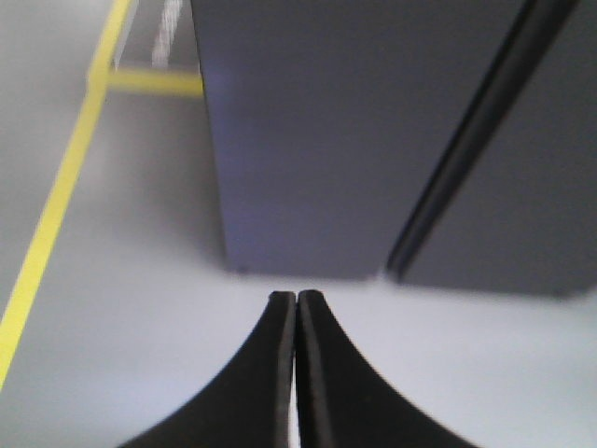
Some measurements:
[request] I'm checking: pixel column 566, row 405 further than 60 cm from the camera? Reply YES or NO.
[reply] YES
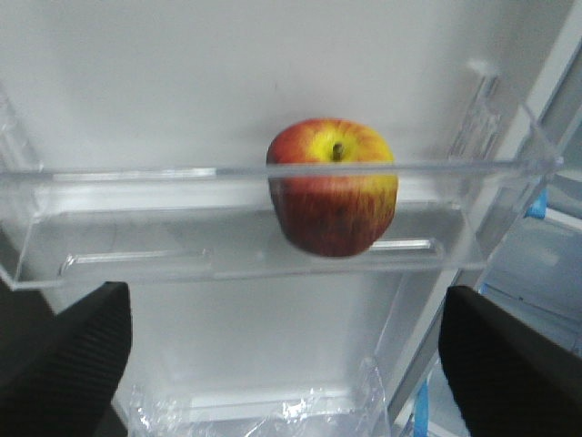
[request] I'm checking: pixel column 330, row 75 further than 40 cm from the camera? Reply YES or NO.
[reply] NO
